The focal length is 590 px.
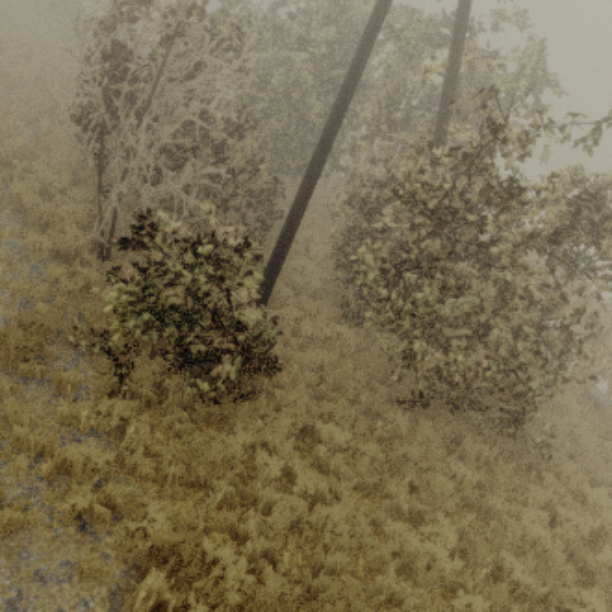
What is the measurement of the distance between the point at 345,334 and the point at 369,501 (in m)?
3.48

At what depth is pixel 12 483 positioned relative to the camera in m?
6.81

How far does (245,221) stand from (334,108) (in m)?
5.77

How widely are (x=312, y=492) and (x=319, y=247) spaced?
7802 mm

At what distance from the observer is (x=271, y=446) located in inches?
334

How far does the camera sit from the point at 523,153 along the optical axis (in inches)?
271

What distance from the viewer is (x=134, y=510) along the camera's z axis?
23.4 ft

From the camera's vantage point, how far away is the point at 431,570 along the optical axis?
7.38m

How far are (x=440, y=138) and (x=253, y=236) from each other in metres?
5.17

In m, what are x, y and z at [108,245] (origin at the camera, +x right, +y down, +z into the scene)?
(-3.65, -1.17, 11.05)

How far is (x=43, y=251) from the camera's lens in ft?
36.5

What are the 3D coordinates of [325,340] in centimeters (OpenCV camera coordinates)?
(40, 61, 1176)

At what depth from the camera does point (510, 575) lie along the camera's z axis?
782 cm

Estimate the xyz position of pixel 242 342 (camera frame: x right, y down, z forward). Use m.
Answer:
(-0.86, 0.44, 8.20)

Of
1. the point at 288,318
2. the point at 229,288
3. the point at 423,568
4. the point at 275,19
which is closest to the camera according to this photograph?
the point at 423,568

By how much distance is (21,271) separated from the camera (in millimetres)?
10323

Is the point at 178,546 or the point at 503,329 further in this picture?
the point at 503,329

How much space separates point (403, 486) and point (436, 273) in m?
3.01

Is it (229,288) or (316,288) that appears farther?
(316,288)

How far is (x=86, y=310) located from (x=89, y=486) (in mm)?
3826

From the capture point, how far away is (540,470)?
10209 millimetres

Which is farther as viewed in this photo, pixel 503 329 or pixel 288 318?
pixel 288 318

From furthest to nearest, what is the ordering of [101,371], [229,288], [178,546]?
[101,371]
[229,288]
[178,546]
